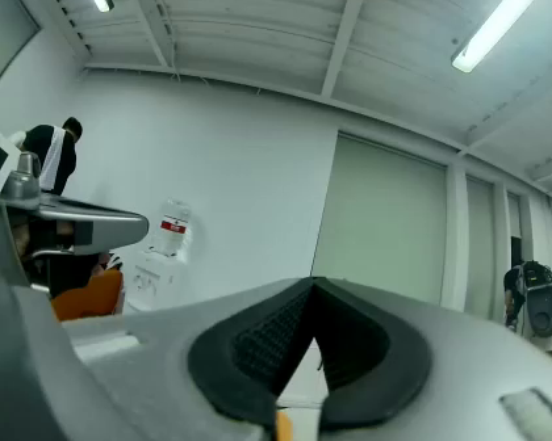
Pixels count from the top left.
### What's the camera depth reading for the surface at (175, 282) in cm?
Judging by eye, the surface at (175, 282) is 157 centimeters from the camera.

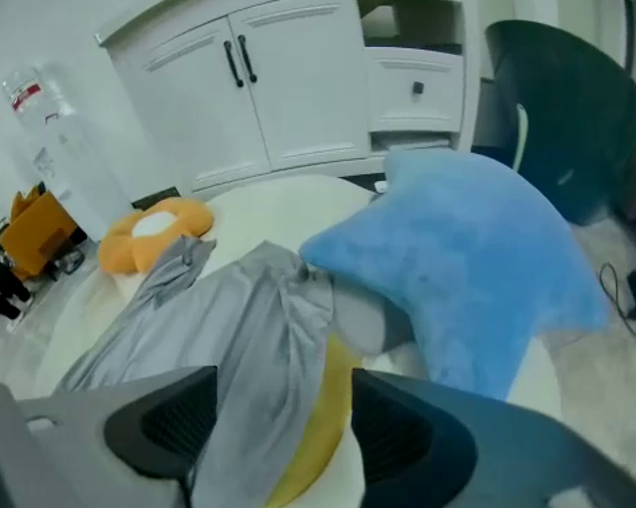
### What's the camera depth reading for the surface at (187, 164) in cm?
Judging by eye, the surface at (187, 164) is 54 centimeters from the camera.

